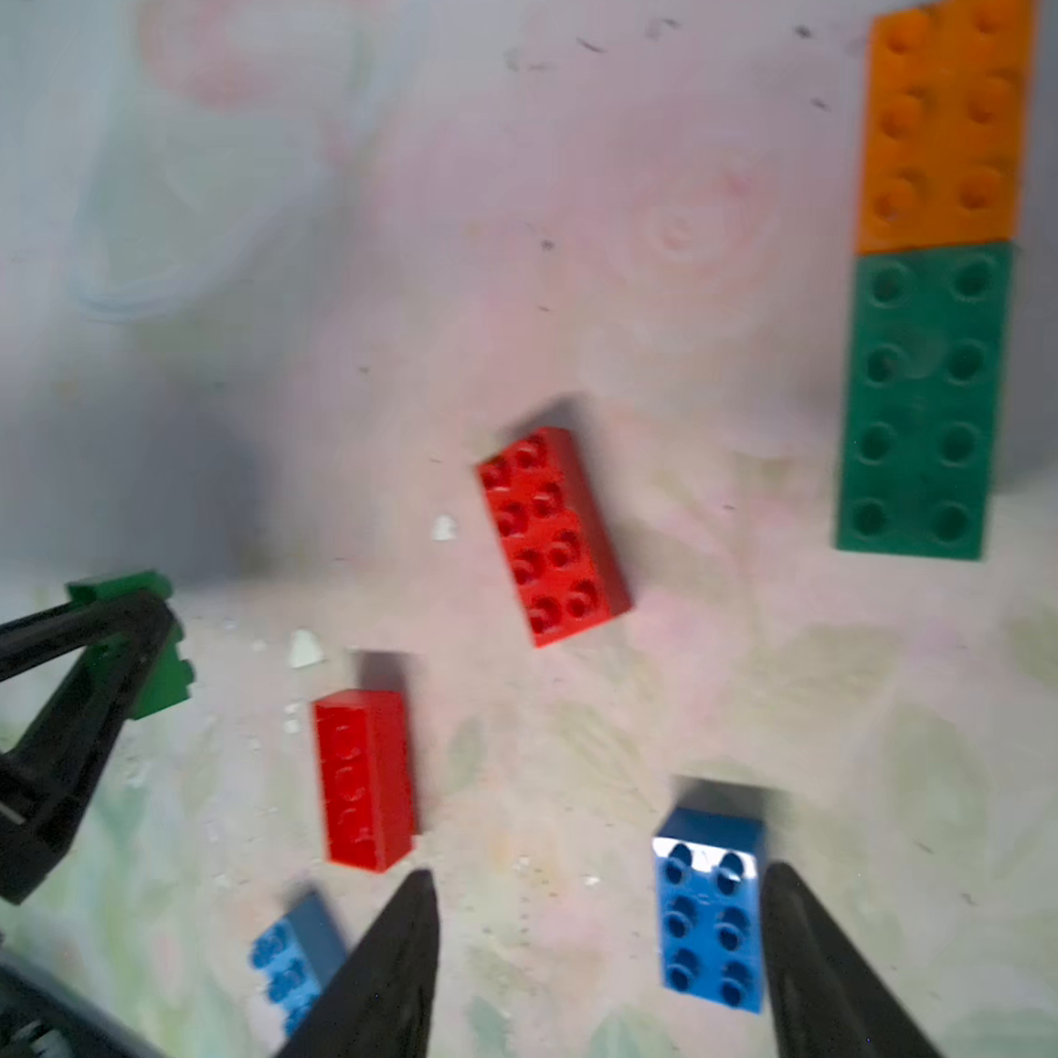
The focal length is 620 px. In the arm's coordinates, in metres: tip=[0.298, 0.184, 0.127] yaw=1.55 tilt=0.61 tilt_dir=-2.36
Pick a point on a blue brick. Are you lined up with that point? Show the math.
Blue brick: pixel (710, 912)
Spot straight below the gripper: (748, 691)
Offset right in the image ~ -0.008 m
Offset up in the image ~ -0.060 m
Image right, in the arm's axes = (cos(yaw), sin(yaw)) = (cos(1.55), sin(1.55)) = (0.021, 1.000)
Image up, in the arm's axes = (-sin(yaw), cos(yaw)) = (-1.000, 0.021)
Move = offset right * image right + offset up * image up = -0.008 * (0.021, 1.000) + (-0.060) * (-1.000, 0.021) = (0.060, -0.009) m
New position = tip + move = (0.298, 0.184) + (0.060, -0.009) = (0.358, 0.175) m
Length of the move = sqrt(0.060**2 + (-0.009)**2) = 0.061 m
Lined up (within 0.02 m)? 0.061 >= 0.02, so no
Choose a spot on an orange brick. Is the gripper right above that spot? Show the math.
Orange brick: pixel (940, 115)
Spot straight below the gripper: (748, 691)
Offset right in the image ~ 0.046 m
Offset up in the image ~ 0.133 m
Image right, in the arm's axes = (cos(yaw), sin(yaw)) = (cos(1.55), sin(1.55)) = (0.021, 1.000)
Image up, in the arm's axes = (-sin(yaw), cos(yaw)) = (-1.000, 0.021)
Move = offset right * image right + offset up * image up = 0.046 * (0.021, 1.000) + 0.133 * (-1.000, 0.021) = (-0.132, 0.049) m
New position = tip + move = (0.298, 0.184) + (-0.132, 0.049) = (0.166, 0.233) m
Length of the move = sqrt((-0.132)**2 + 0.049**2) = 0.141 m
Lined up (within 0.02 m)? 0.141 >= 0.02, so no
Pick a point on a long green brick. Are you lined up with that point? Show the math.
Long green brick: pixel (917, 398)
Spot straight below the gripper: (748, 691)
Offset right in the image ~ 0.043 m
Offset up in the image ~ 0.078 m
Image right, in the arm's axes = (cos(yaw), sin(yaw)) = (cos(1.55), sin(1.55)) = (0.021, 1.000)
Image up, in the arm's axes = (-sin(yaw), cos(yaw)) = (-1.000, 0.021)
Move = offset right * image right + offset up * image up = 0.043 * (0.021, 1.000) + 0.078 * (-1.000, 0.021) = (-0.077, 0.045) m
New position = tip + move = (0.298, 0.184) + (-0.077, 0.045) = (0.221, 0.229) m
Length of the move = sqrt((-0.077)**2 + 0.045**2) = 0.089 m
Lined up (within 0.02 m)? 0.089 >= 0.02, so no
